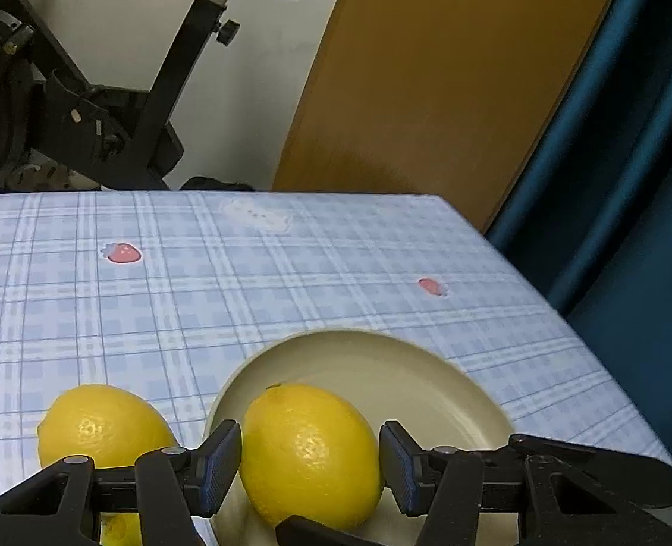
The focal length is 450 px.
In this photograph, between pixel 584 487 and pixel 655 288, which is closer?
pixel 584 487

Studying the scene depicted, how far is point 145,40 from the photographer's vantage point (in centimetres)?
100.3

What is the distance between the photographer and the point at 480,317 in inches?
15.33

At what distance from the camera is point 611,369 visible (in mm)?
456

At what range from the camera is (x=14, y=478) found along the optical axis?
0.15m

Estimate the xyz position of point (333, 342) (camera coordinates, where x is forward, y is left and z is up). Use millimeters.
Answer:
(260, 1, -41)

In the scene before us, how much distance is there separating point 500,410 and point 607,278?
0.34 meters

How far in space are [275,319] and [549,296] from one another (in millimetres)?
448

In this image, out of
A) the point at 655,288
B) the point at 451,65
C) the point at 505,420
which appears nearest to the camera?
the point at 505,420

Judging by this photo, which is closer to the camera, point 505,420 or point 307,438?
point 307,438

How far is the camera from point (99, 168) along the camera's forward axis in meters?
0.90

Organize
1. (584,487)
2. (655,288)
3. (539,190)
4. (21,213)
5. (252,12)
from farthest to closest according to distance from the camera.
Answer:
(252,12) > (539,190) > (655,288) > (21,213) > (584,487)

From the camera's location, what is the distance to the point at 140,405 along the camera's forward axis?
6.37 inches

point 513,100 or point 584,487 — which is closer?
point 584,487

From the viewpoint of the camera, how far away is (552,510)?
6.6 cm

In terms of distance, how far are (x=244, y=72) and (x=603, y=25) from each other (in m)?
0.89

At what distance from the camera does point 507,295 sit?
0.44 metres

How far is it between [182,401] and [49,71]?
3.037 ft

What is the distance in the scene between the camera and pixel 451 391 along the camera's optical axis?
26.8 cm

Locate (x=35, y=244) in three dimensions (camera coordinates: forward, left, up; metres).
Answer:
(0.270, 0.214, 0.027)

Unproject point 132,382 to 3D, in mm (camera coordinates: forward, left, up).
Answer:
(216, 109, -57)

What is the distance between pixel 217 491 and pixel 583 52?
2.048 feet

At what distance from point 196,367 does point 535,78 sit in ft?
1.73
